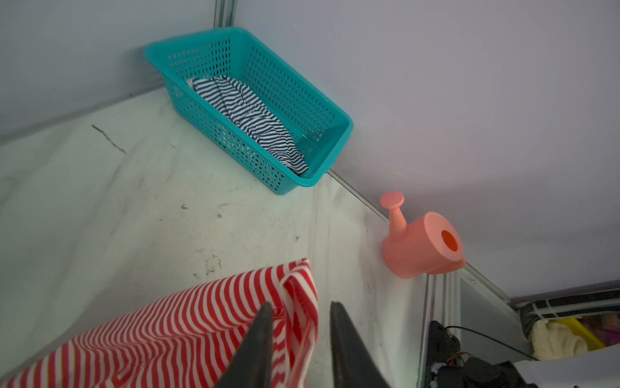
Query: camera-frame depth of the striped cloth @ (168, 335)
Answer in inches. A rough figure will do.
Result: 8 in
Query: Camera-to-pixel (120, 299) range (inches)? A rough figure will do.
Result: 11 in
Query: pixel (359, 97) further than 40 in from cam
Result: no
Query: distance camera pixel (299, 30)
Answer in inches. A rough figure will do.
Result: 18 in
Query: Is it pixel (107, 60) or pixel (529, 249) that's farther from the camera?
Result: pixel (529, 249)
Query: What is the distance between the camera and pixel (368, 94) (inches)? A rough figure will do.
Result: 19 in
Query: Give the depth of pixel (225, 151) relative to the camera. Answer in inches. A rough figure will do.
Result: 17 in
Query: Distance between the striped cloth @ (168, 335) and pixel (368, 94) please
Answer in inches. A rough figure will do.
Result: 19 in
